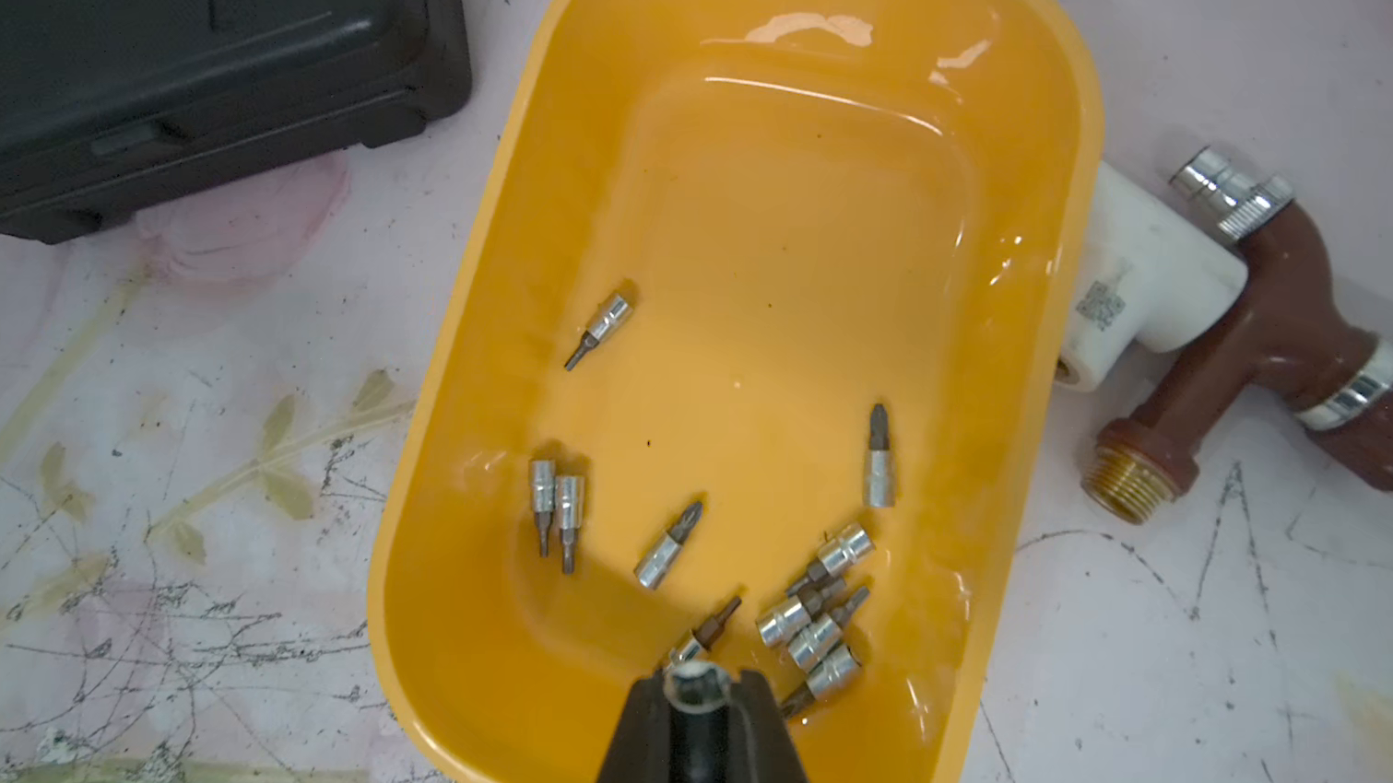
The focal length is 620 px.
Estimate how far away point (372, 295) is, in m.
0.26
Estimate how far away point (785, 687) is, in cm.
21.4
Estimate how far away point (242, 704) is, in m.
0.25
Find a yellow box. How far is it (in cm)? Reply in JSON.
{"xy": [801, 146], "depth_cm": 23.6}
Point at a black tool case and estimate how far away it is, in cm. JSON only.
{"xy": [161, 0], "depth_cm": 21.9}
